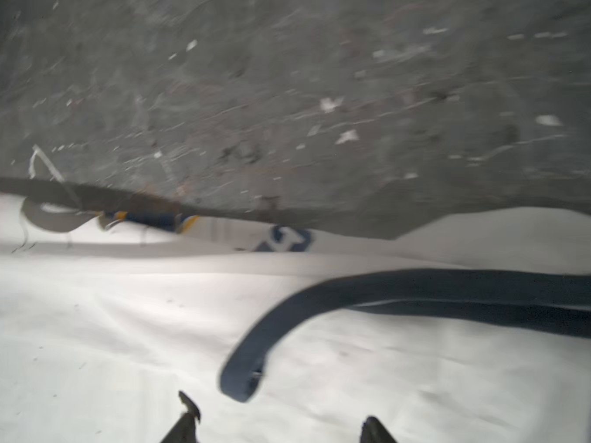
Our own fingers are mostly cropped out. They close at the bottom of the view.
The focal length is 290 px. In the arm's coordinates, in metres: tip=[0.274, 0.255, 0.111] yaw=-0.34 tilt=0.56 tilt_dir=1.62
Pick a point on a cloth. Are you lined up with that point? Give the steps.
Cloth: pixel (49, 336)
Going straight down, the gripper lands at: (313, 351)
Offset right in the picture ≈ -0.206 m
Offset up in the picture ≈ 0.000 m
Picture right, in the arm's axes = (cos(yaw), sin(yaw)) = (cos(-0.34), sin(-0.34)) = (0.943, -0.333)
Picture up, in the arm's axes = (-sin(yaw), cos(yaw)) = (0.333, 0.943)
Move = offset right * picture right + offset up * picture up = -0.206 * (0.943, -0.333) + 0.000 * (0.333, 0.943) = (-0.194, 0.069) m
Goal = tip + move = (0.274, 0.255) + (-0.194, 0.069) = (0.080, 0.324) m
Length of the move = sqrt((-0.194)^2 + 0.069^2) = 0.206 m
Lined up (within 0.02 m)? 0.206 >= 0.02, so no
